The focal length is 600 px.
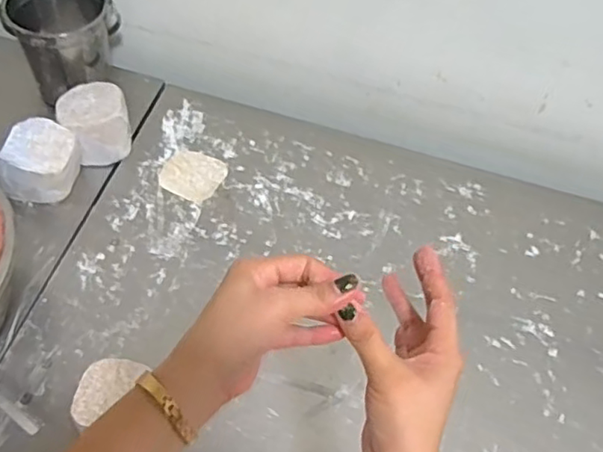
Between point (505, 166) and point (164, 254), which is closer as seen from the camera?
point (164, 254)

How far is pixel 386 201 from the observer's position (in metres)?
0.824

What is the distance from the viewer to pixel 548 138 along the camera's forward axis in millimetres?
875

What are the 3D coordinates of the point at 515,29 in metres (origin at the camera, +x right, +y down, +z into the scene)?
(0.247, -0.225, 0.787)

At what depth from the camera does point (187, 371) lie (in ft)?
1.064

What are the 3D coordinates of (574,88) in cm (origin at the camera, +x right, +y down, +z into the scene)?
(33.0, -16.1, 81.7)

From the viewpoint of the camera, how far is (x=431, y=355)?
1.240 ft

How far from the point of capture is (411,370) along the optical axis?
362 mm

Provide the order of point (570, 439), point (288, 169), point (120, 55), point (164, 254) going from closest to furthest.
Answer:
point (570, 439)
point (164, 254)
point (288, 169)
point (120, 55)

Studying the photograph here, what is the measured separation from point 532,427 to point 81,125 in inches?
25.21

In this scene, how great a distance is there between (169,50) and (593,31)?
1.768ft

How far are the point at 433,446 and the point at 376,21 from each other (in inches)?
23.23

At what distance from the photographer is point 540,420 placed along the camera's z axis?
0.661 meters

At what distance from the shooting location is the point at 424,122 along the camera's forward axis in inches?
35.23

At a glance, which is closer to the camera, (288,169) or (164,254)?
(164,254)

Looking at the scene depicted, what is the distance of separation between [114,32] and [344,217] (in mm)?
417

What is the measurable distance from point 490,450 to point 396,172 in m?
0.389

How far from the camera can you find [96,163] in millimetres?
789

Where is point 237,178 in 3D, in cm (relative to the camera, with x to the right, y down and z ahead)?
(-9.1, -6.0, 82.1)

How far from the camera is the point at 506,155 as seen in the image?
909 millimetres

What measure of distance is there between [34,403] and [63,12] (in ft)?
1.728

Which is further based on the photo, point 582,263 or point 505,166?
point 505,166

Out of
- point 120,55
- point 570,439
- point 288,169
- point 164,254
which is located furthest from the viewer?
point 120,55
